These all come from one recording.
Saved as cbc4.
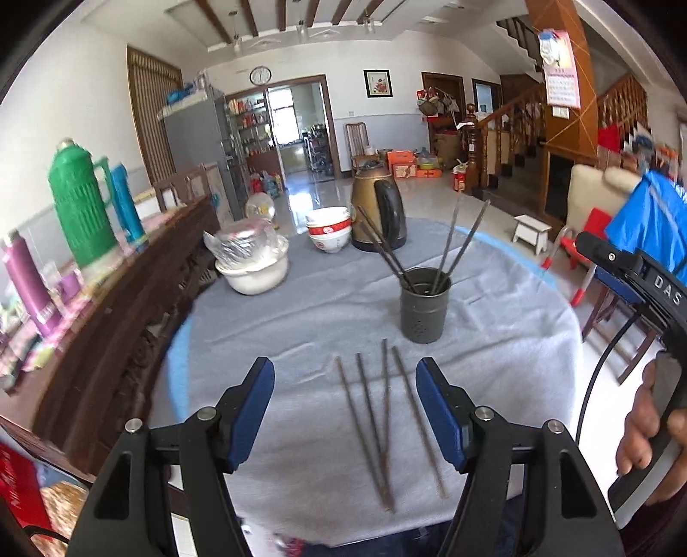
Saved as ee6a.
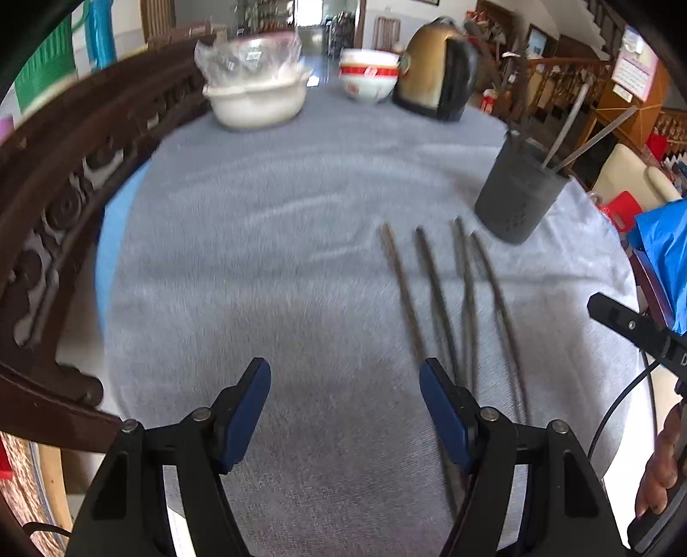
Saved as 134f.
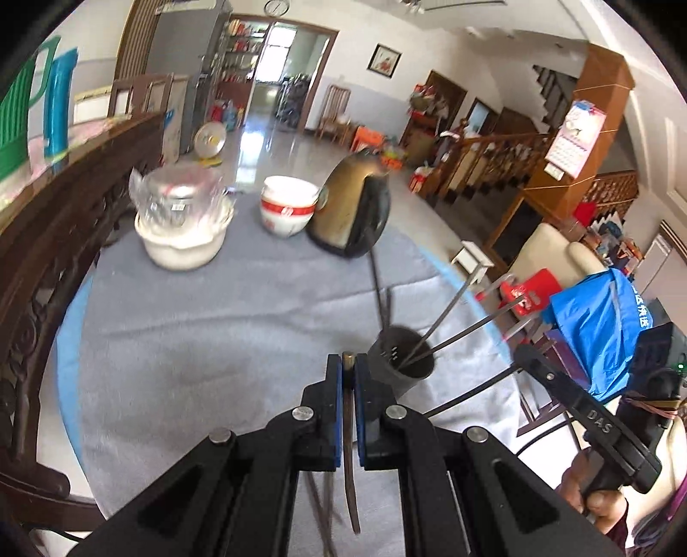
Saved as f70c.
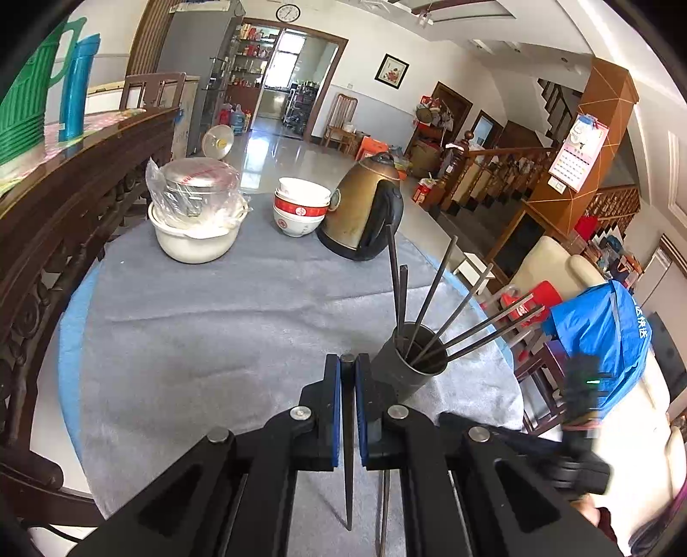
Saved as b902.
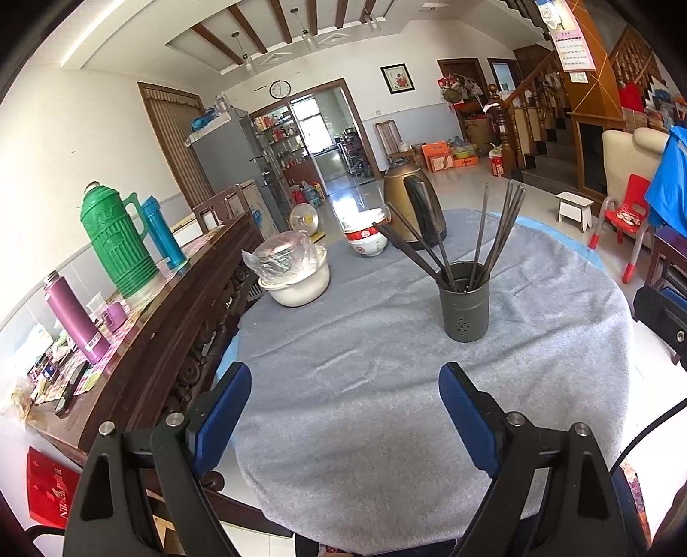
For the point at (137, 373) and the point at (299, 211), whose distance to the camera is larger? point at (299, 211)
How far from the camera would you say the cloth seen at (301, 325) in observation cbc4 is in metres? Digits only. 0.490
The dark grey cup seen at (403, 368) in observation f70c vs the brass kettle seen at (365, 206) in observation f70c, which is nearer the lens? dark grey cup
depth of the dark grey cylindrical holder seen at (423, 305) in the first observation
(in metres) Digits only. 0.364
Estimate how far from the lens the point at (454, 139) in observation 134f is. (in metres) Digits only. 2.490
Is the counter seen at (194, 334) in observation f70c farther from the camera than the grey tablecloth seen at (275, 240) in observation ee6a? Yes
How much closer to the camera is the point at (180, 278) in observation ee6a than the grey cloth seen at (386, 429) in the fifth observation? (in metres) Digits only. 0.113
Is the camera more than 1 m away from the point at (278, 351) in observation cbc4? No
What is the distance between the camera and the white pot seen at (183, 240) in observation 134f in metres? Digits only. 0.337
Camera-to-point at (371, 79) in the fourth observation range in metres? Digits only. 3.314
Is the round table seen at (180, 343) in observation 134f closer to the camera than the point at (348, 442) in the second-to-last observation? No
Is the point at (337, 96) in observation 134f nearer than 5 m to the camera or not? Yes
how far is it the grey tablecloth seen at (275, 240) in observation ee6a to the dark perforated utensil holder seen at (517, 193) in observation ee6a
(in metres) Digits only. 0.229
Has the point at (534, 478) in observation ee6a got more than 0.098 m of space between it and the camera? No
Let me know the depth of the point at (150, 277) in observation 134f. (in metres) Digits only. 0.364
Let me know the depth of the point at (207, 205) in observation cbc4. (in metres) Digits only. 0.851
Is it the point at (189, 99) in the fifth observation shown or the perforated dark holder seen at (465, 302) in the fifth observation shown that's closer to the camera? perforated dark holder seen at (465, 302) in the fifth observation shown
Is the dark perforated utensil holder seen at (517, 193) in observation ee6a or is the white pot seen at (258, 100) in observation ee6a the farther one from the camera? white pot
